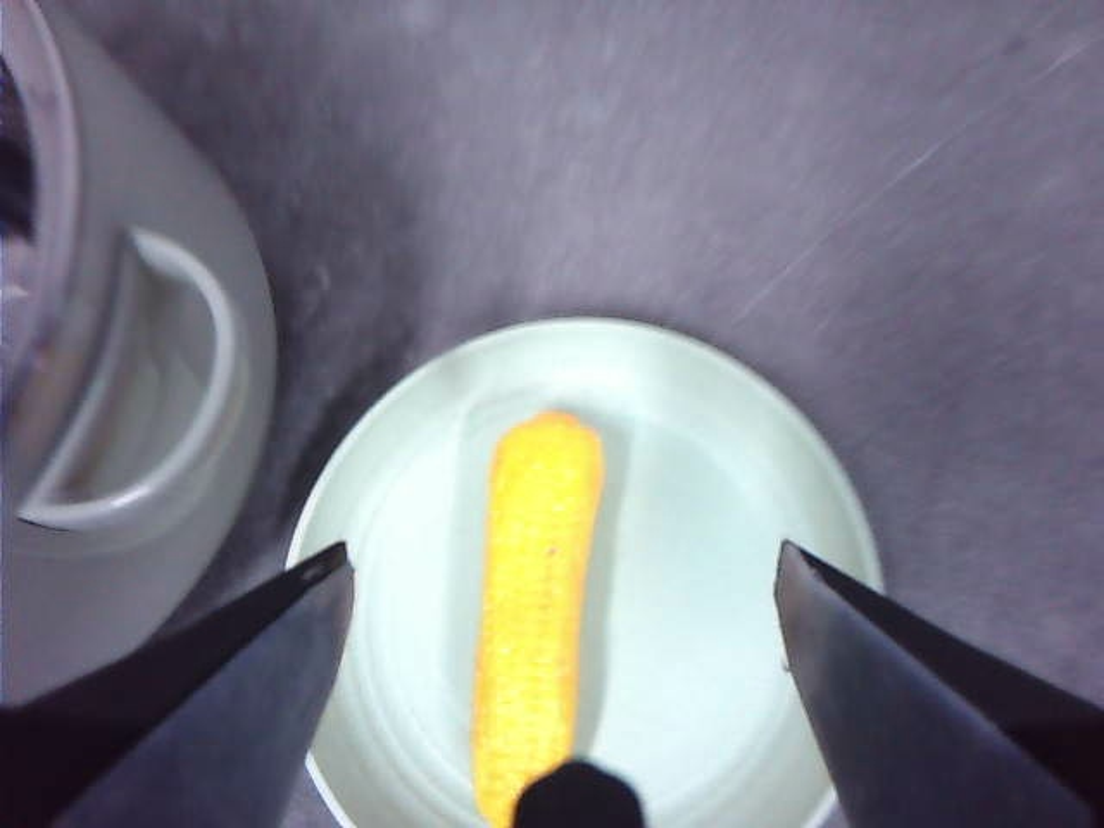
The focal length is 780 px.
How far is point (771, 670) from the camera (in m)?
0.274
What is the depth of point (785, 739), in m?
0.264
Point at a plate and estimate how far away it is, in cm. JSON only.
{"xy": [718, 470], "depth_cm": 28.9}
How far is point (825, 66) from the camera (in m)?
0.336
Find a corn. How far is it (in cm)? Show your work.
Position in the image: (545, 475)
Opposite edges: (484, 615), (578, 625)
Apparent span = √((578 - 484)² + (625 - 615)²) = 95 px
Actual span ≈ 3.1 cm
Distance = focal length · actual span / apparent span = 780 · 3.1 / 95 = 25.5 cm
